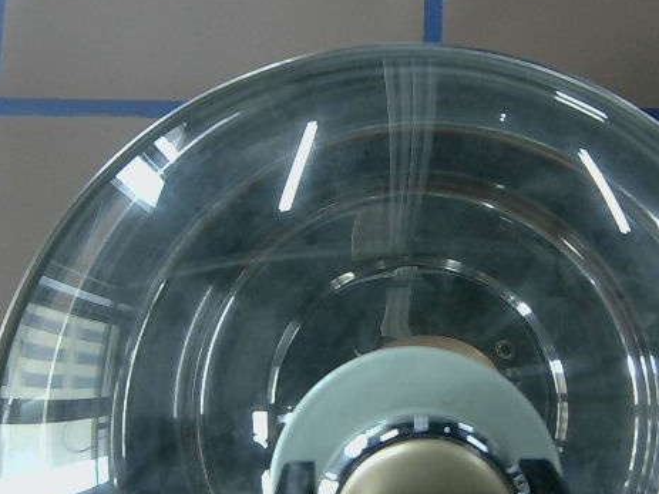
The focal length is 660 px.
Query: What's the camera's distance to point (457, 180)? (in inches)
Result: 9.4 in
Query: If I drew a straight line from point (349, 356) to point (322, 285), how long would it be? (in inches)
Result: 1.2 in
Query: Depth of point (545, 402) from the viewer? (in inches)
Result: 10.0 in
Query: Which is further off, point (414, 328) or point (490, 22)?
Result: Point (490, 22)
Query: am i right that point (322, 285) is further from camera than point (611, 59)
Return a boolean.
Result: False
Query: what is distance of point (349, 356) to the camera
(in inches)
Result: 10.4 in
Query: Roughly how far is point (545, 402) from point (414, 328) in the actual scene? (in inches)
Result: 2.3 in
